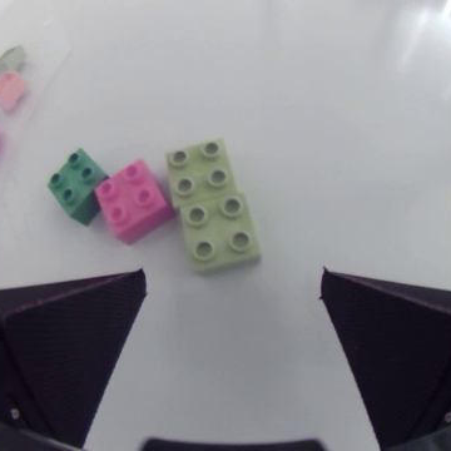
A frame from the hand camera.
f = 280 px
### Is it accurate to tell a viewer of this photo that the lime-green brick near (198, 163) sits on the left side of the small green brick near (78, 177)?
no

### Asked which side of the lime-green brick near (198, 163) the small green brick near (78, 177) is on, which answer would be the truth, right or left?
left

### After spinning the image a full circle, would the pink brick near (137, 208) lie right or left of centre?
left

